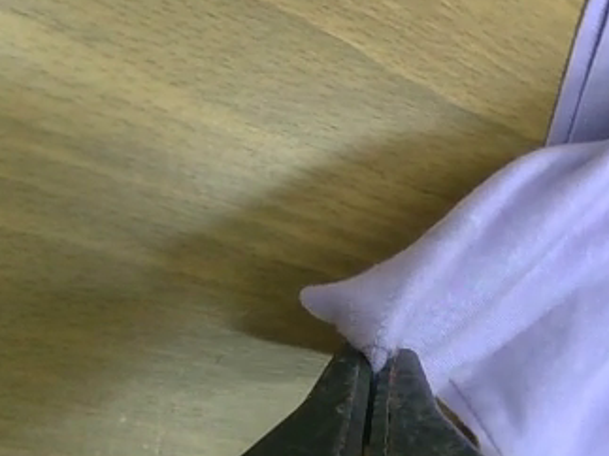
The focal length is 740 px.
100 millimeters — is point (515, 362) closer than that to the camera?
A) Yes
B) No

B)

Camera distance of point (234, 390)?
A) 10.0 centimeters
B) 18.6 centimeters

B)

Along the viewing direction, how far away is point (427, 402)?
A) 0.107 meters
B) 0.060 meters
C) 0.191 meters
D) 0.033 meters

A)

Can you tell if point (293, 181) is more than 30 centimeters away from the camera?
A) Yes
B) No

B)

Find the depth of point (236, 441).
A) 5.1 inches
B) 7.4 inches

B)

